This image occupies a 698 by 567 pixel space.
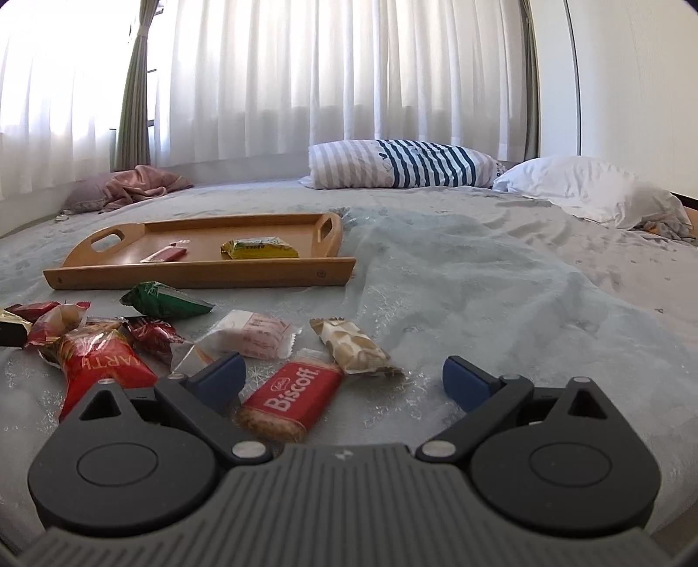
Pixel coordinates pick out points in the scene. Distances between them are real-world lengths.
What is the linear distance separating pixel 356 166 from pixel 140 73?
140.8 cm

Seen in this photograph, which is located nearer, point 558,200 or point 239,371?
point 239,371

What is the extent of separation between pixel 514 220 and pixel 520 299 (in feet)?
1.54

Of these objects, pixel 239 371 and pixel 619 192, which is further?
pixel 619 192

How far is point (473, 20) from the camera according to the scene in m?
1.35

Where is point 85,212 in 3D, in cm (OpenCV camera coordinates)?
(-113.2, -28.4, 105.4)

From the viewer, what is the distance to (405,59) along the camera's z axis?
1.47 m

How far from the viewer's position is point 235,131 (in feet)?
5.24

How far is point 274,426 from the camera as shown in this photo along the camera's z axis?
0.409ft

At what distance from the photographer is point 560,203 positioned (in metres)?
0.92

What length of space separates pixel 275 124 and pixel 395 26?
0.89 metres

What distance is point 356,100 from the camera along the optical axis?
1559 millimetres

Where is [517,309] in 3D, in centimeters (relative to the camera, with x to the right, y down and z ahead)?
(14.1, 2.6, 24.1)

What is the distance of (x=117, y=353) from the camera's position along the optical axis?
0.13 metres

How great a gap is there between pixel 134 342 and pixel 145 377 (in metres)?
0.06

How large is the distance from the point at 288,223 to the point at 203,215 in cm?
26.8

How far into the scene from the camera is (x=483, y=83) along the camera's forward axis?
150.3cm

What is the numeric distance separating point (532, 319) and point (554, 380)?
0.254ft

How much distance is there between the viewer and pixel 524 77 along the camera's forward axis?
147.0cm

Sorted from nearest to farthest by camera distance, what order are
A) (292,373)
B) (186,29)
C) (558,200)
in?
1. (292,373)
2. (558,200)
3. (186,29)

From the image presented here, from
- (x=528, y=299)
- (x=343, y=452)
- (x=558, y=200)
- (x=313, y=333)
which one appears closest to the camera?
(x=343, y=452)

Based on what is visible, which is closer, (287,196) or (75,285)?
(75,285)

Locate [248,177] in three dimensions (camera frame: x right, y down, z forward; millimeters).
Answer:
(-549, -558, 1701)
